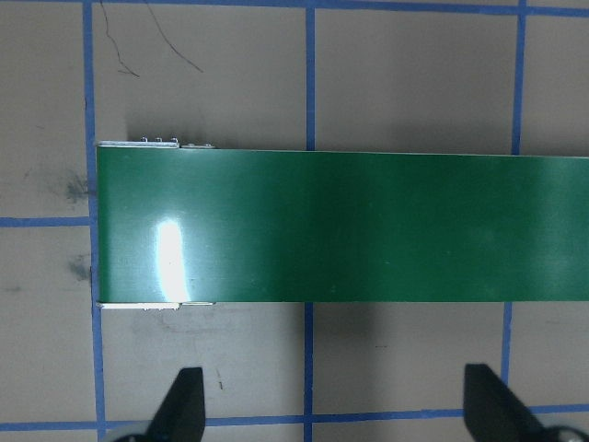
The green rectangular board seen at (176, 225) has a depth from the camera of 41.4 cm.
